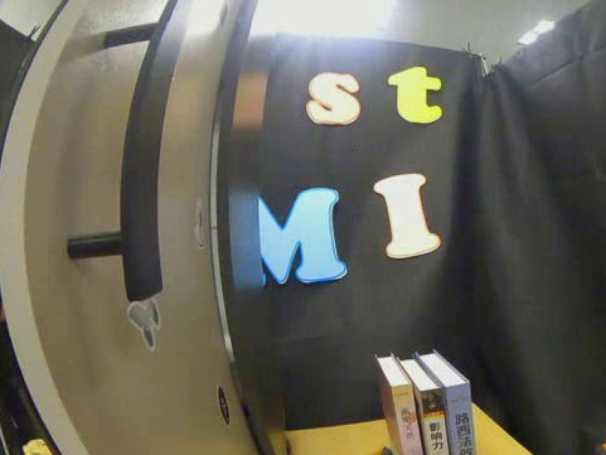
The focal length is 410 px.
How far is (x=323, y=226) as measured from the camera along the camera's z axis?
37.7 centimetres

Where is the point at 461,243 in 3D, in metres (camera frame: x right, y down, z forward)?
(0.157, 0.018, 0.374)

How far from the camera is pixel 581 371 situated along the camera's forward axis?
0.250 metres

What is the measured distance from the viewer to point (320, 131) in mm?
402

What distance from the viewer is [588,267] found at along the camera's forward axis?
25.4cm

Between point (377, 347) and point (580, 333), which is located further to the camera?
point (377, 347)

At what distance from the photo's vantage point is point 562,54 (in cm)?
28.4

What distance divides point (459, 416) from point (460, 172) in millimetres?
310

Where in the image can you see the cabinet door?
(88, 353)

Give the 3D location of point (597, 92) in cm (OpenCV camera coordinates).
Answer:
(21.8, -13.6, 24.2)

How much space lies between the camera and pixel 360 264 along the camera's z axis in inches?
14.57

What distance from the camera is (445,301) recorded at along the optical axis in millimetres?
361

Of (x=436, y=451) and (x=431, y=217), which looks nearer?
(x=436, y=451)

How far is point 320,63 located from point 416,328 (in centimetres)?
33.7

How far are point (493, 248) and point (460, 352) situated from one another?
0.399 ft

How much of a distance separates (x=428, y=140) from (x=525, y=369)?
0.285m

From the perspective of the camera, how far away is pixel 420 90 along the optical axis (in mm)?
427

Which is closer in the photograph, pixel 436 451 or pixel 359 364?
pixel 436 451
